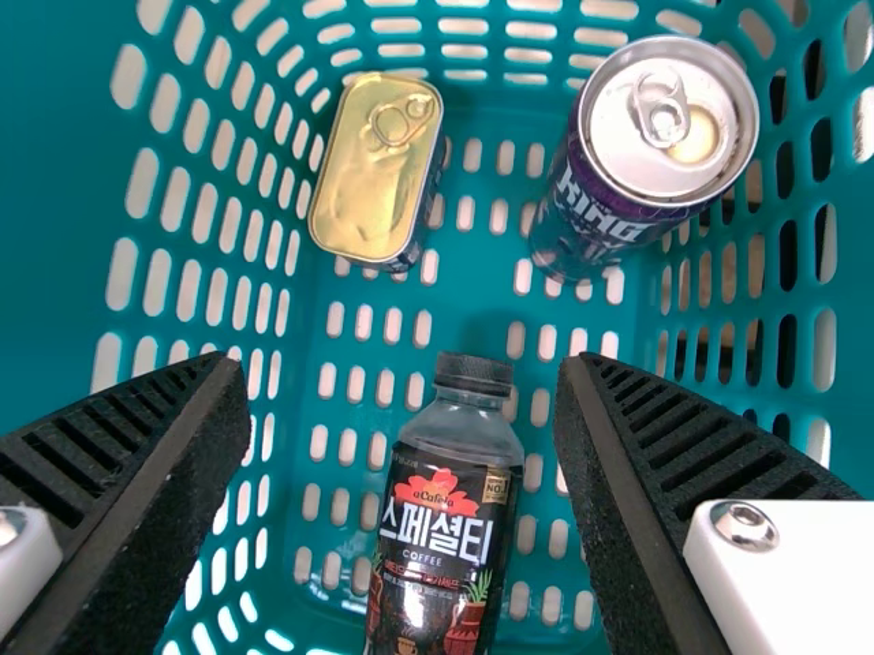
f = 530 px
Which would a vertical shutter slit moving right-to-left across the frame expose first, the coffee bottle at (445, 532) or the dark purple drink can at (663, 122)?
Answer:
The dark purple drink can
If a cloth were dragged sideways across the view toward the left, which would be the final one it met, the coffee bottle at (445, 532) or the dark purple drink can at (663, 122)?
Answer:
The coffee bottle
